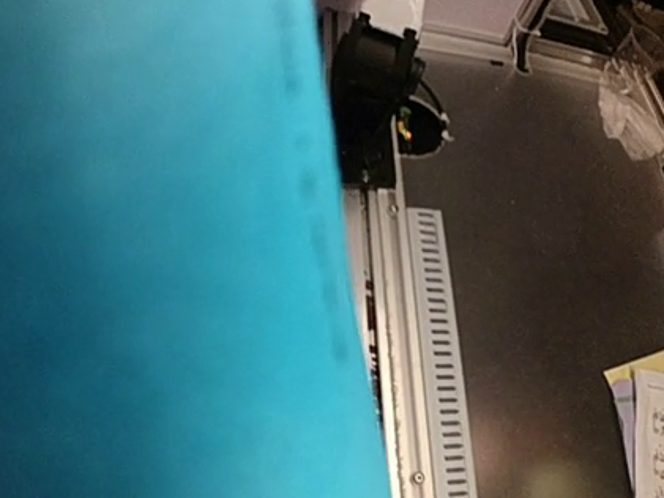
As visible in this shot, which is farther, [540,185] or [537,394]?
[540,185]

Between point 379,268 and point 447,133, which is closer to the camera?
point 379,268

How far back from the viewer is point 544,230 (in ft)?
1.90

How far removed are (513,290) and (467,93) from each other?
0.29m

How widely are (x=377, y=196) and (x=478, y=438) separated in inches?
10.67

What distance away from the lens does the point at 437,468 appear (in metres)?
0.43

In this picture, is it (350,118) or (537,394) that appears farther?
(350,118)

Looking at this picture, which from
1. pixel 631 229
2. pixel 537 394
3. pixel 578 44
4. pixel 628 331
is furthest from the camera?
pixel 578 44

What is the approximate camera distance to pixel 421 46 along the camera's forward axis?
2.315ft

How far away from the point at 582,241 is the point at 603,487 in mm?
287

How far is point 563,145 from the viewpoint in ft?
2.15

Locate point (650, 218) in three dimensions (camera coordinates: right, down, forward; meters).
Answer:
(0.424, -0.044, 0.620)

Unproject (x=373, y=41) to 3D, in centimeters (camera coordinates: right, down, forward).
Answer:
(3.5, -19.5, 47.3)

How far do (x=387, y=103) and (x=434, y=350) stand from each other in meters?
0.26

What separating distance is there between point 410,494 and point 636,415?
25.7 centimetres

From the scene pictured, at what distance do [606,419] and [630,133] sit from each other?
44.5cm

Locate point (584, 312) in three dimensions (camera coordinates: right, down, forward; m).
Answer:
(0.275, 0.070, 0.531)

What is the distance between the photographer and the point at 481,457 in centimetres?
44.2

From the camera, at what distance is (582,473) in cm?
44.2

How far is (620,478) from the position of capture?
44.2 centimetres

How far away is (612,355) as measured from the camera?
51.0 cm

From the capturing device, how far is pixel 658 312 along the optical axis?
1.794 ft

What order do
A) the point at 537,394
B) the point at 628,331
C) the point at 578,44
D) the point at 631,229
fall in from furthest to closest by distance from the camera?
the point at 578,44 > the point at 631,229 > the point at 628,331 > the point at 537,394
